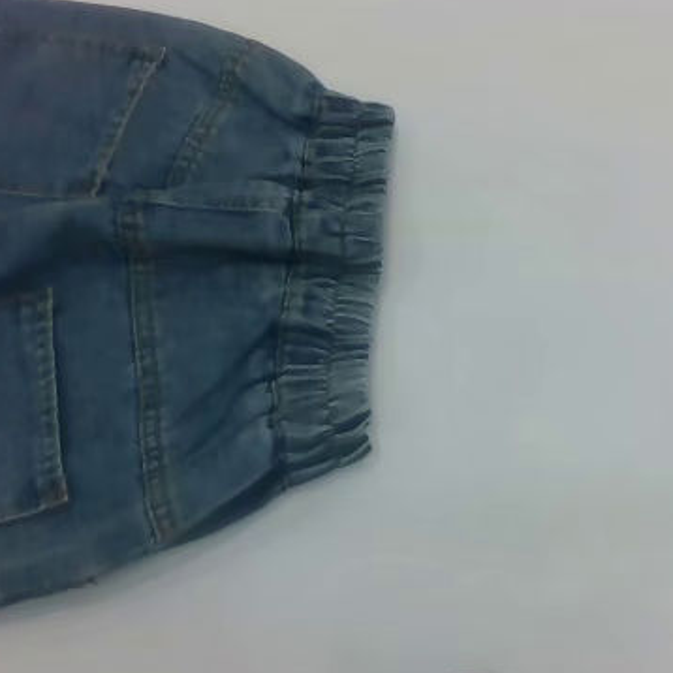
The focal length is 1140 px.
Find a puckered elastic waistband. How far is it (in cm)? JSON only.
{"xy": [320, 423], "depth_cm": 48.8}
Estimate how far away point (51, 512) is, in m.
0.463
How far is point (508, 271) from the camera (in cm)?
54.8
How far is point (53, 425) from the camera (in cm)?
48.2
